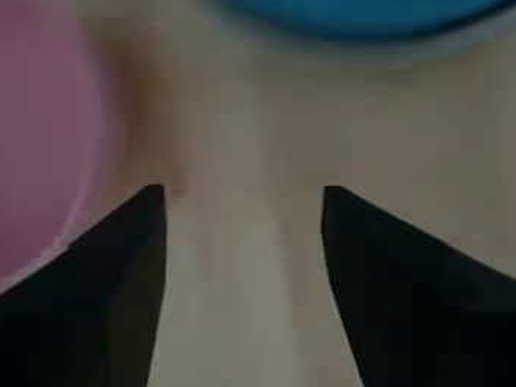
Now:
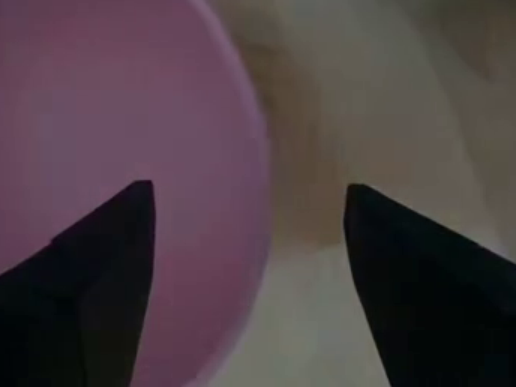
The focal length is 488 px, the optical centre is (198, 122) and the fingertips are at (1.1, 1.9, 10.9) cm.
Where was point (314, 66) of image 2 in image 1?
[178, 76]
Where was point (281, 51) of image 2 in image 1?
[158, 62]
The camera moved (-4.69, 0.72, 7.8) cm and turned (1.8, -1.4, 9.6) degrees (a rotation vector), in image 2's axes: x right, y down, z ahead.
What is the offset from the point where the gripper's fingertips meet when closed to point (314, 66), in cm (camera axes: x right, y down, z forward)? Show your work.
Match in image 1: (178, 76)
Lens distortion: small
With the camera's turn undone = (178, 76) rotated by (-1.8, 1.4, -9.6) degrees = (184, 94)
Shift in x = 184 - 314 = -130 px
Pixels from centre = 184 - 198 = -14 px
Depth = (focal length × move right - pixels from centre × move ahead) / shift = (488 × (-4.69) - (-14) × 7.8) / (-130) = (-2288.72 - (-109.2)) / (-130) = -2179.52 / (-130) = 16.8 cm
Right of the camera = (x - centre x) × depth / focal length = (314 - 198) × 16.8 / 488 = 4.0 cm
Down from the camera = (y - centre y) × depth / focal length = (66 - 122) × 16.8 / 488 = -1.9 cm
Offset = (right, down, depth) - fingertips = (4.0, -1.9, 16.8) - (1.1, 1.9, 10.9) = (2.9, -3.8, 5.9) cm
Is that point where the fingertips would close? no
